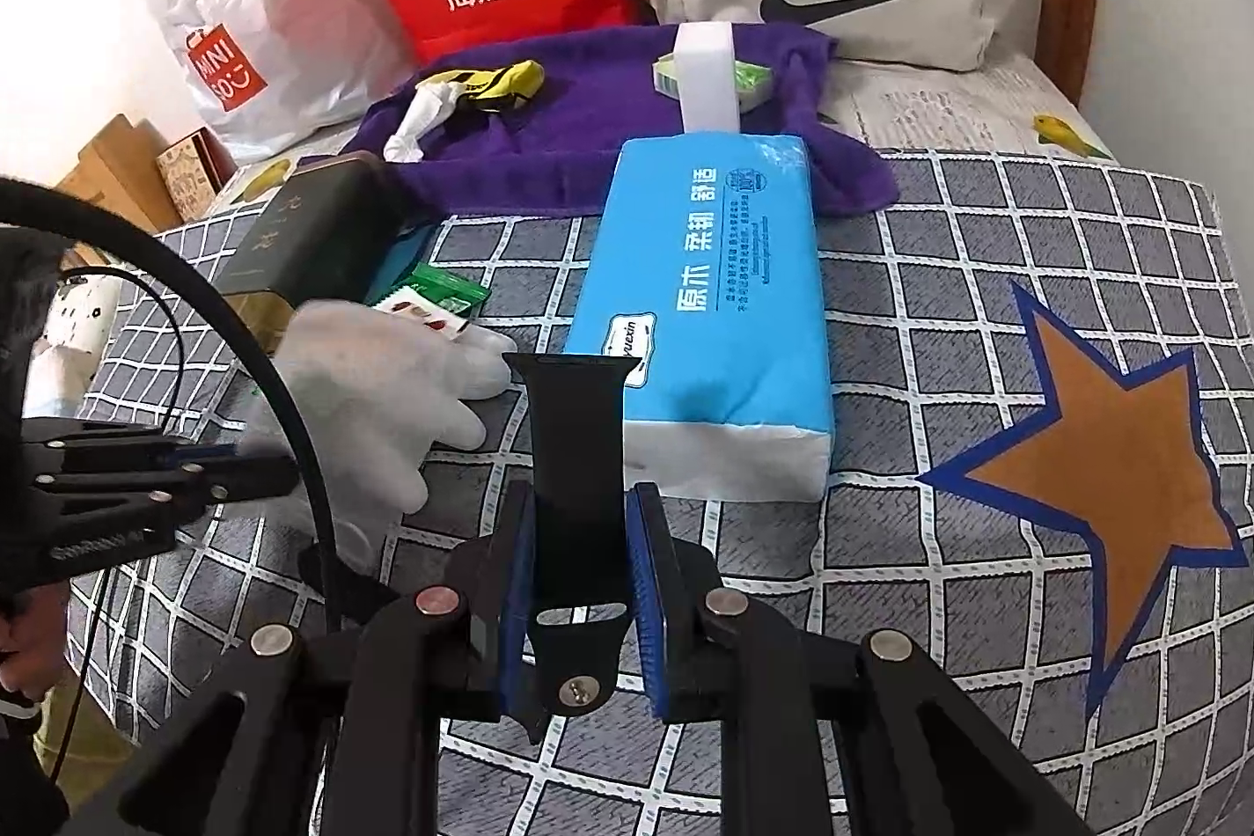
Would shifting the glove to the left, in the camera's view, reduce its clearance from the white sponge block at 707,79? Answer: no
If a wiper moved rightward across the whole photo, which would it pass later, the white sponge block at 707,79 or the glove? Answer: the white sponge block
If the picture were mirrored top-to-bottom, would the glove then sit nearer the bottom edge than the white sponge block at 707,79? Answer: no
